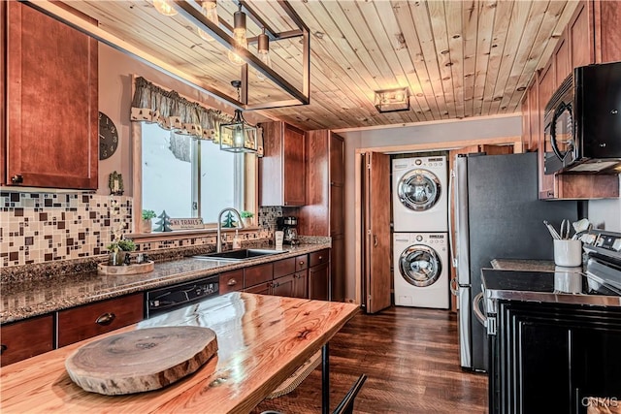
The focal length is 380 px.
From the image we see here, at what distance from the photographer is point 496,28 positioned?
226 cm

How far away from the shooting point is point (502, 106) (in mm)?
3951

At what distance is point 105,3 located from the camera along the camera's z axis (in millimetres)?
1998

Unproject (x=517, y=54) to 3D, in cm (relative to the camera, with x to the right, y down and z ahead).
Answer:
(145, -107, 264)

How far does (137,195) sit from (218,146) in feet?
3.85

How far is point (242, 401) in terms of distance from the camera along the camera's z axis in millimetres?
713

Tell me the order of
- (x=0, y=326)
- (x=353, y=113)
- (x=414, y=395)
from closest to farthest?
1. (x=0, y=326)
2. (x=414, y=395)
3. (x=353, y=113)

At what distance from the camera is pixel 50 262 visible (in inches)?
80.3

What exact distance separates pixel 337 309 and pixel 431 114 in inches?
136

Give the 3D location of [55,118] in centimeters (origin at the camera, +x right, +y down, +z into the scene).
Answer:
(-120, -42, 177)

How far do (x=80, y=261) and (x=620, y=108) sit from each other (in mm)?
2716

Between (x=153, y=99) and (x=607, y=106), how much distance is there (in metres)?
2.59

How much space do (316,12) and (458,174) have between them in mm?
1688

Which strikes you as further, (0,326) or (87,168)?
(87,168)

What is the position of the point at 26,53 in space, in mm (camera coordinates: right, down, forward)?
(-1246, -673, 1649)

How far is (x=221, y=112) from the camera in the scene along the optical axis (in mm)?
3426

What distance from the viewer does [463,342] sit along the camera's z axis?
2947 millimetres

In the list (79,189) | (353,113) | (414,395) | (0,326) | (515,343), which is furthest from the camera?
(353,113)

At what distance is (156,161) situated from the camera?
114 inches

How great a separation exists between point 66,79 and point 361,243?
11.9ft

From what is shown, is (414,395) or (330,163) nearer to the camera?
(414,395)

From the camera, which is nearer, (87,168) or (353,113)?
(87,168)

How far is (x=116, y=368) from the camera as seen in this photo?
75cm
